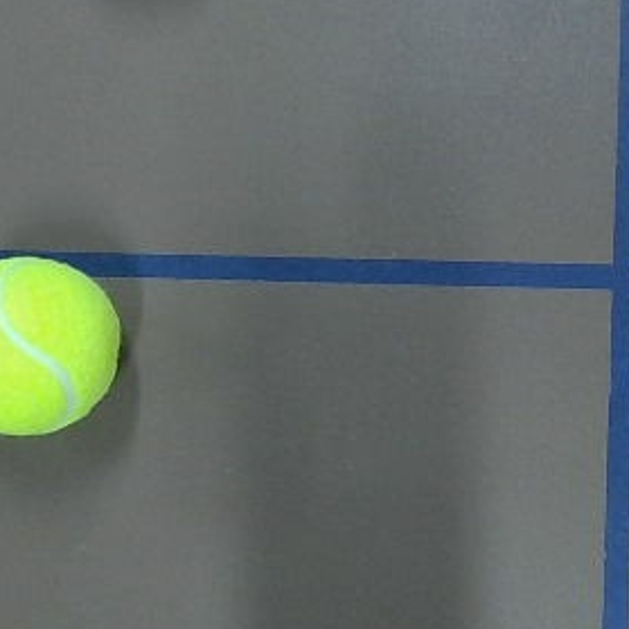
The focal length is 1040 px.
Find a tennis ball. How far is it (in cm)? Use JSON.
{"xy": [25, 334], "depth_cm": 37.0}
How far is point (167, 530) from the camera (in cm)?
42.3
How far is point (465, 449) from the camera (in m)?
0.42
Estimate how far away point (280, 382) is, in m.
0.42
